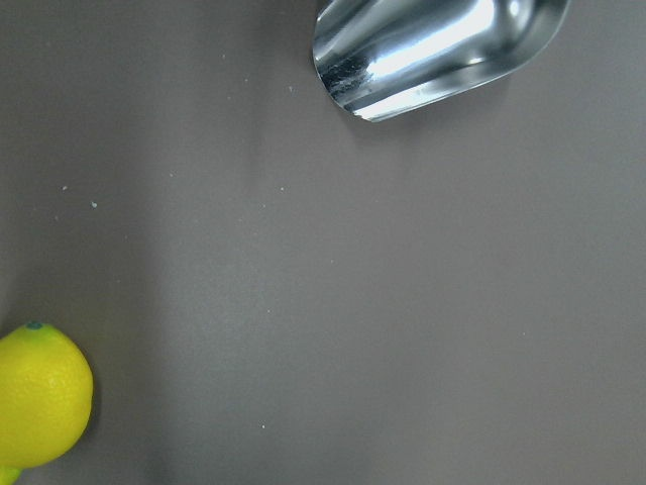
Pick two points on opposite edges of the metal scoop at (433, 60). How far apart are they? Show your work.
Actual size ≈ 12.8 cm
Edges: (314, 60), (528, 60)
Size in the image = 528 − 314 = 214 px
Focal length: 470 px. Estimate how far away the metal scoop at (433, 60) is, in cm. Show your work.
Distance = focal length × actual size / size in the image = 470 × 12.8 / 214 = 28.1 cm
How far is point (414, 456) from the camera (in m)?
0.380
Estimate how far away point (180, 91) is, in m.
0.282
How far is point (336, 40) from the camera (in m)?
0.275
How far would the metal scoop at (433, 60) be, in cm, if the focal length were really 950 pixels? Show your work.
Distance = focal length × actual size / size in the image = 950 × 12.8 / 214 = 56.8 cm
